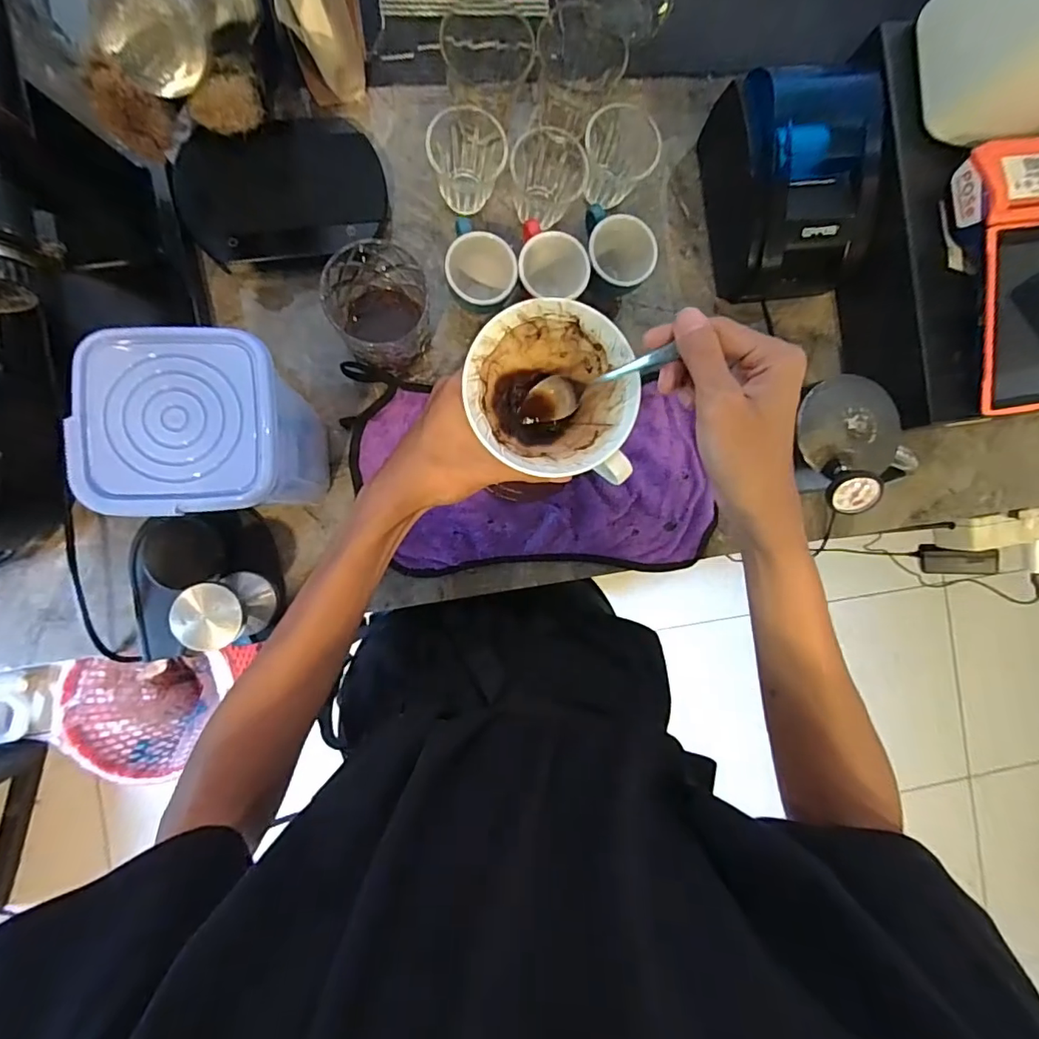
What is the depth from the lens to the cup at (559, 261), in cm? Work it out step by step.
Opposite edges: (518, 265), (590, 265)
Real size parallel to the image plane ≈ 6.8 cm
Apparent size = 590 - 518 = 72 px
Focal length ≈ 520 px
Depth = focal length · real size / apparent size = 520 · 6.8 / 72 = 49.1 cm
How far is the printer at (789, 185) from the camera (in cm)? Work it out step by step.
Opposite edges: (786, 67), (786, 299)
Real size parallel to the image plane ≈ 22.4 cm
Apparent size = 299 - 67 = 232 px
Depth = focal length · real size / apparent size = 520 · 22.4 / 232 = 50.2 cm
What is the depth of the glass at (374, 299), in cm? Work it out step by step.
Opposite edges: (384, 239), (385, 370)
Real size parallel to the image plane ≈ 11.6 cm
Apparent size = √((385 - 384)² + (370 - 239)²) = 131 px
Depth = focal length · real size / apparent size = 520 · 11.6 / 131 = 46.0 cm
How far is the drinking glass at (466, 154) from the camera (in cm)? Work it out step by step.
Opposite edges: (466, 104), (467, 217)
Real size parallel to the image plane ≈ 10.4 cm
Apparent size = √((467 - 466)² + (217 - 104)²) = 113 px
Depth = focal length · real size / apparent size = 520 · 10.4 / 113 = 47.9 cm
